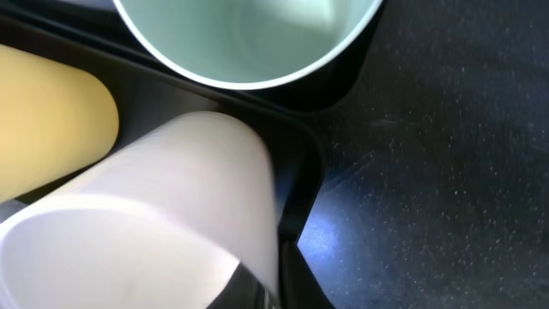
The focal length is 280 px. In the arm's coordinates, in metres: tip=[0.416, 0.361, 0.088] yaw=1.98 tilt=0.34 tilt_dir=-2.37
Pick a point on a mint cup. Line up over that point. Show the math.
Mint cup: at (250, 35)
Going straight down, the gripper lands at: (289, 199)
Offset right in the image ~ -0.023 m
Offset up in the image ~ 0.088 m
Image right, in the arm's axes = (cos(yaw), sin(yaw)) = (cos(1.98), sin(1.98)) = (-0.398, 0.917)
Image up, in the arm's axes = (-sin(yaw), cos(yaw)) = (-0.917, -0.398)
Move = offset right * image right + offset up * image up = -0.023 * (-0.398, 0.917) + 0.088 * (-0.917, -0.398) = (-0.072, -0.056) m
Goal = tip + move = (0.416, 0.361) + (-0.072, -0.056) = (0.344, 0.305) m
Distance to move = sqrt((-0.072)**2 + (-0.056)**2) = 0.091 m
Lined up before moving (within 0.02 m)? 0.091 >= 0.02, so no
